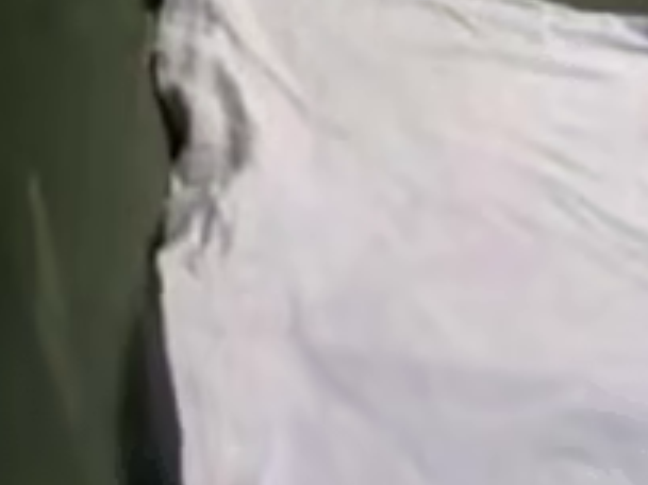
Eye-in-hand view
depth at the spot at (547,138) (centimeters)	45.4
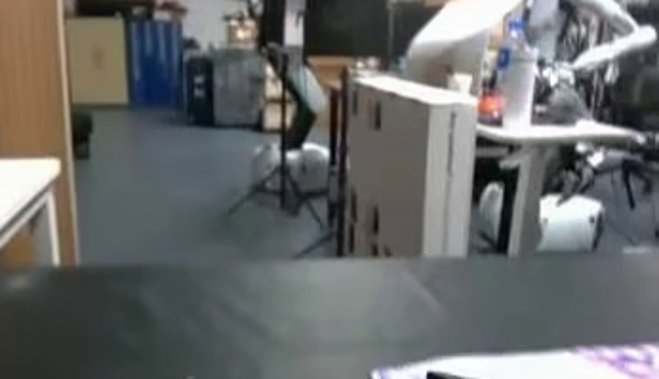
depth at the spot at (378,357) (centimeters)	48.6
